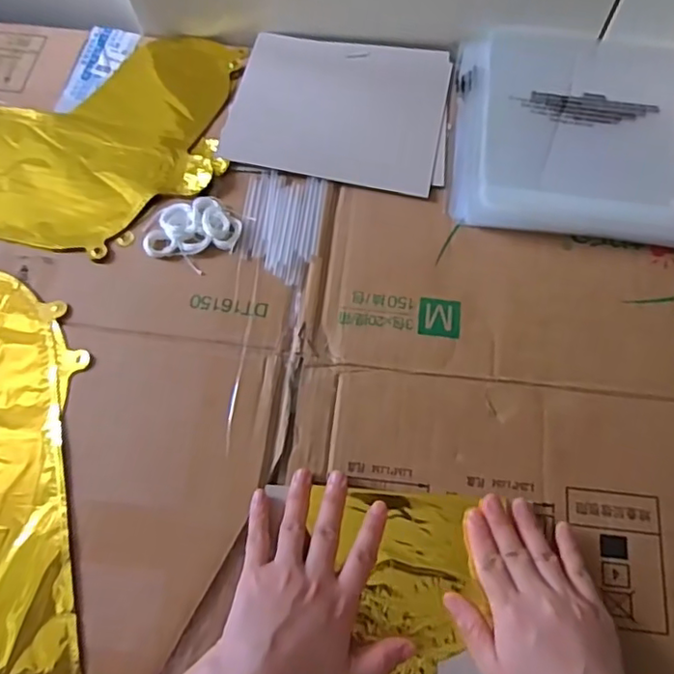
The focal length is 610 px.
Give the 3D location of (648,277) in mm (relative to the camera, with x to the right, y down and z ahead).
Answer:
(261, -50, 511)

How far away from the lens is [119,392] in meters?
0.472

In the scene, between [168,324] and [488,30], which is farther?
[488,30]

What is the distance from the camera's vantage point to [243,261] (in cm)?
51.6

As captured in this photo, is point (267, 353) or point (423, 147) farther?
point (423, 147)

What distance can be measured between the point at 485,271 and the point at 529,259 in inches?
1.64

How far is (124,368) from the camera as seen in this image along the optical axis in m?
0.480

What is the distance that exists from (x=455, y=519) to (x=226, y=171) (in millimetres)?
355

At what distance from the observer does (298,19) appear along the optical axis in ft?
2.046

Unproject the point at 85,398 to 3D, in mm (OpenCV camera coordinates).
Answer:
(-195, 47, 471)

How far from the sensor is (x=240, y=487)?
445mm

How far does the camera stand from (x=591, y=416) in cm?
46.7

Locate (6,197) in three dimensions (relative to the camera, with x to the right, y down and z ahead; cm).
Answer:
(-29.6, -12.5, 54.5)

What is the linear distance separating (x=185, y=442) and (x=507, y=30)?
0.486 meters

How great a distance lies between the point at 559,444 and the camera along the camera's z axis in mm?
458

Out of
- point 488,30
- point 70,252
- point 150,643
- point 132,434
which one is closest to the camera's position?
point 150,643

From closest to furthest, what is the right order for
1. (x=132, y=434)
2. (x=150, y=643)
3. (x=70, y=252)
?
1. (x=150, y=643)
2. (x=132, y=434)
3. (x=70, y=252)

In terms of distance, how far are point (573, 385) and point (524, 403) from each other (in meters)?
0.042

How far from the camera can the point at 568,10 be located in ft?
2.035

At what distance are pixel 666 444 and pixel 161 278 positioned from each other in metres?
0.418

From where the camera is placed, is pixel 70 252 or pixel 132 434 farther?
pixel 70 252

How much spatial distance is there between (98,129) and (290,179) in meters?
0.190

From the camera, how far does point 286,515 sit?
0.431m
